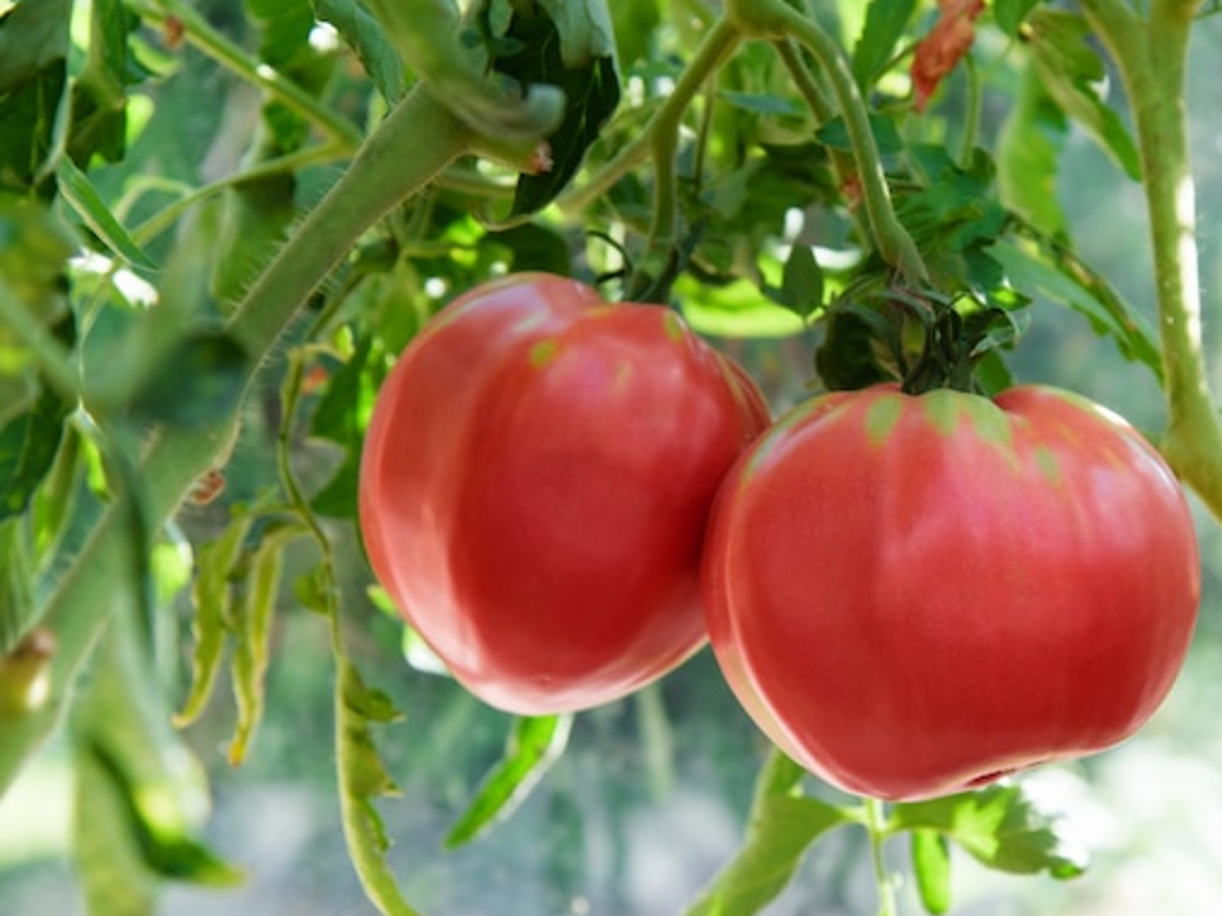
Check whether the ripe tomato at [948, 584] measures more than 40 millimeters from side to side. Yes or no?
Yes.
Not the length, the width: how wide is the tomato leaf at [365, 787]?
12 millimeters, roughly.
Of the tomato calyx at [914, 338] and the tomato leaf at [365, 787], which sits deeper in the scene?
the tomato leaf
